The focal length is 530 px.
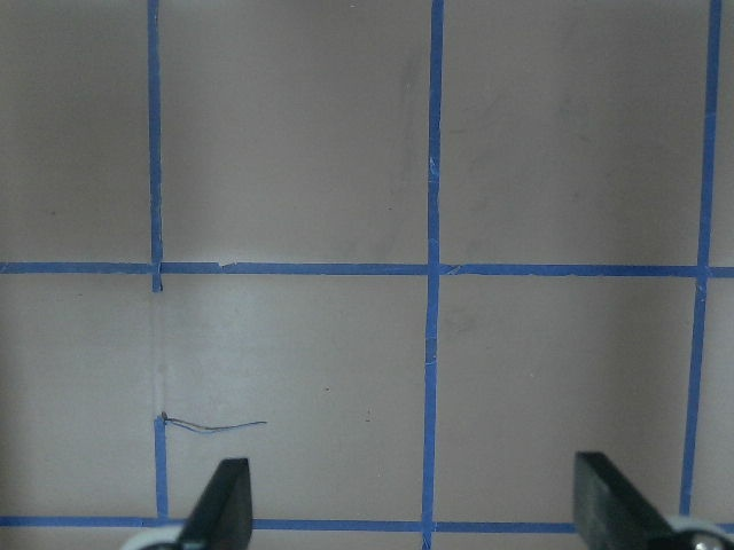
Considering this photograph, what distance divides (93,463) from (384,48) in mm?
459

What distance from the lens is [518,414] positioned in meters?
0.486

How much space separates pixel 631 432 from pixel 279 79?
1.463ft

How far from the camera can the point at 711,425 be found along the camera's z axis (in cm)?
48.4

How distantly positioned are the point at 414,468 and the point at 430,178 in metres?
0.264

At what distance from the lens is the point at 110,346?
484mm

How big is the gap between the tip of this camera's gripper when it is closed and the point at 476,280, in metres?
0.330

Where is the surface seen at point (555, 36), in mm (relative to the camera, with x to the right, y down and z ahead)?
(159, -204, 455)

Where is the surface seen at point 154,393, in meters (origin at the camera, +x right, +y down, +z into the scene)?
(-0.197, 0.109, 0.488)

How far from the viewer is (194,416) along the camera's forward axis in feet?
1.605

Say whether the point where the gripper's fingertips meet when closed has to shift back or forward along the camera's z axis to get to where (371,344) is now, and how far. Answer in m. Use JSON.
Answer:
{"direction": "forward", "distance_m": 0.321}

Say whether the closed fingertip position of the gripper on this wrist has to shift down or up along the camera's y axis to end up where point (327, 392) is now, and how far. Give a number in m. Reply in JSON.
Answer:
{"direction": "down", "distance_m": 0.049}

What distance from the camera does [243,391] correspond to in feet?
1.597

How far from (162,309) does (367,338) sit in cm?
18.7

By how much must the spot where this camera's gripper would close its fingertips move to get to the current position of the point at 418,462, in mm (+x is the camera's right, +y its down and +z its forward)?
(33, 115, 331)

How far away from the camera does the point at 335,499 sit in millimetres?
495

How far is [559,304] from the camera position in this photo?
1.562 ft

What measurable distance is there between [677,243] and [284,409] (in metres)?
0.380

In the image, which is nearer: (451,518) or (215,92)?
(215,92)

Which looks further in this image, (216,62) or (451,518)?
(451,518)

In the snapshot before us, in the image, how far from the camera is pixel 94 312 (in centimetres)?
48.1

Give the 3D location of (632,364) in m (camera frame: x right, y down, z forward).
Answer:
(0.237, 0.081, 0.480)

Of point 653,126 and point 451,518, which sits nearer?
point 653,126

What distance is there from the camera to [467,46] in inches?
17.95

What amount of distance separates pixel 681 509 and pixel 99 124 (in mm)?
632
